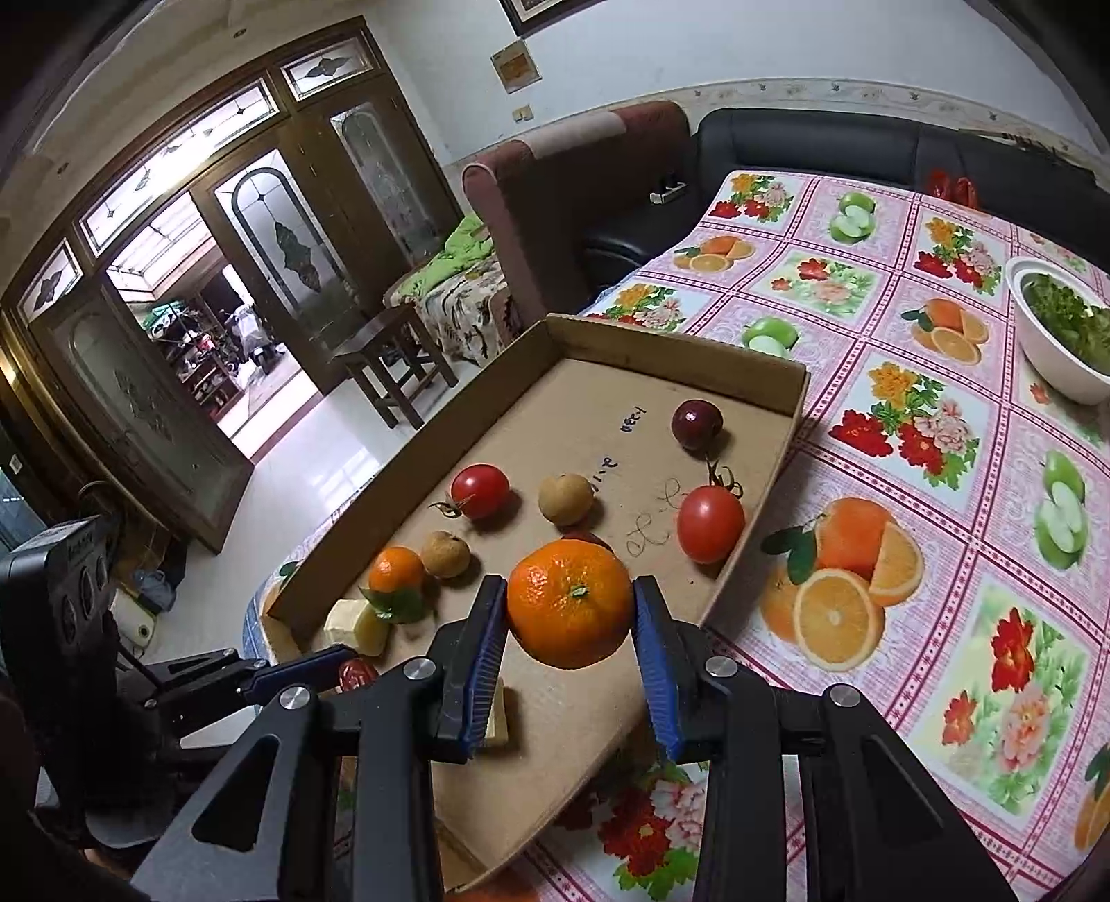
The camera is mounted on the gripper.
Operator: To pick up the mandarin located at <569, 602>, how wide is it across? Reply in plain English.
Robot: The real width of the mandarin located at <569, 602> is roughly 3.3 cm.
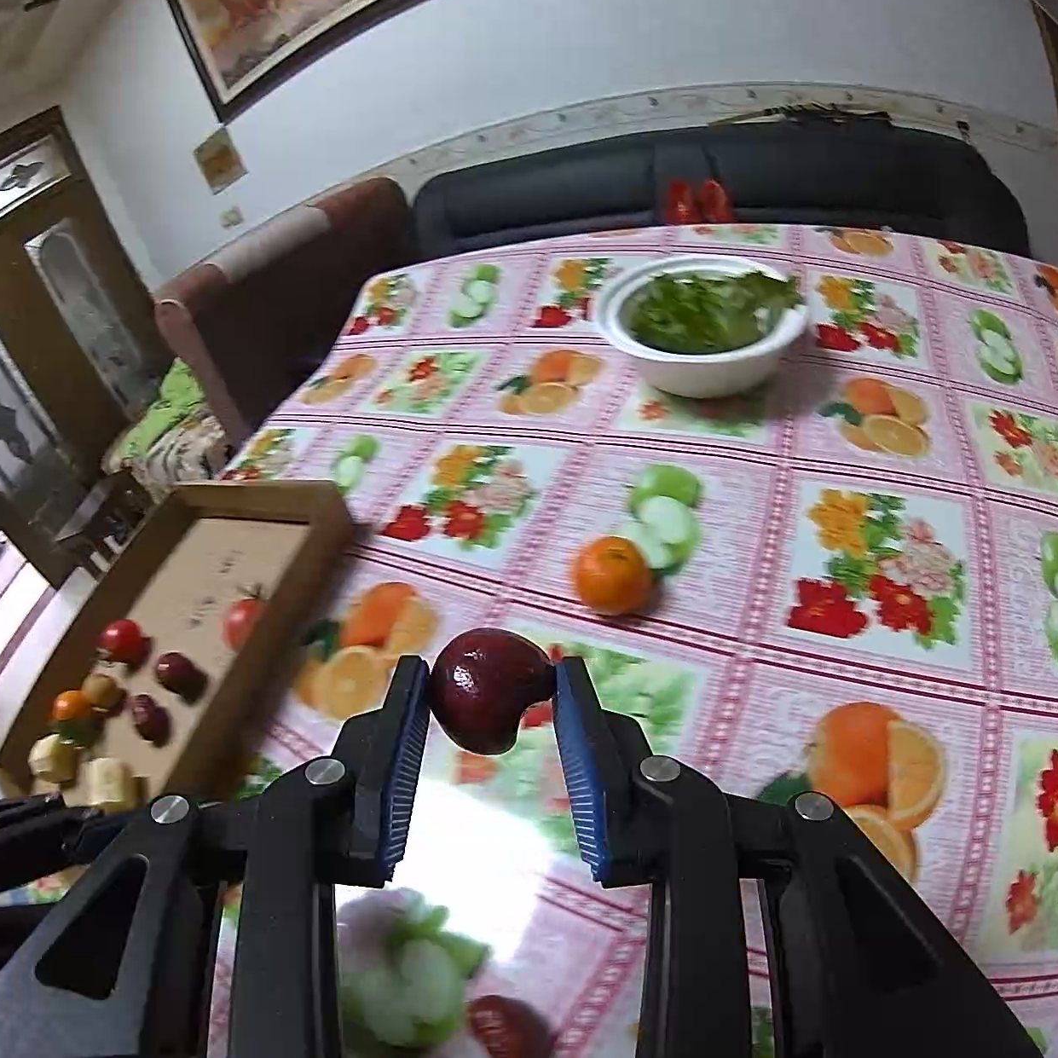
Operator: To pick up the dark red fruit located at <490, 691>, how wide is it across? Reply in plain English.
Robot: The real width of the dark red fruit located at <490, 691> is roughly 2.4 cm.
